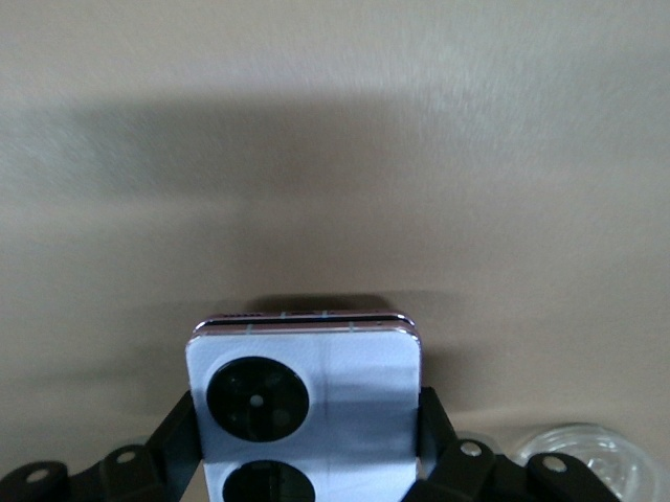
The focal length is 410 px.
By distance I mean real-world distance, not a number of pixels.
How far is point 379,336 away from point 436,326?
28mm

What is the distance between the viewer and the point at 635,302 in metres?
0.141

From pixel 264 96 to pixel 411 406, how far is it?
0.110 metres

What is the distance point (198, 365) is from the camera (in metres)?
0.127

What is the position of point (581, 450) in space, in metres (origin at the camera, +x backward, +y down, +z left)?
(-0.159, 0.079, -0.097)

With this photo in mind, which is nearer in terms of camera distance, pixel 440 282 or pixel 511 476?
pixel 511 476

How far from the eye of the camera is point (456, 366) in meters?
0.149

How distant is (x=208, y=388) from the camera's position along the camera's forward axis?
0.420 feet

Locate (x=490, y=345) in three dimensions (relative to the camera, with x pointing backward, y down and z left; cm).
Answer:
(-14.6, 3.4, -5.5)

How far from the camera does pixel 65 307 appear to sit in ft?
0.472

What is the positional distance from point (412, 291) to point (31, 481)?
0.116m

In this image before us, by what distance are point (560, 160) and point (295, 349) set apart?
102 mm

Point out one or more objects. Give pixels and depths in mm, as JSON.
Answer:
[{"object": "phone", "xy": [307, 366], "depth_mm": 128}]

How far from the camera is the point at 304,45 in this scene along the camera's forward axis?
11.8 cm

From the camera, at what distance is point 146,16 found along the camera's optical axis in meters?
0.116

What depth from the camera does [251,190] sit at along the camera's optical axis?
5.16 inches

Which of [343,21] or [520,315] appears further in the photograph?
[520,315]
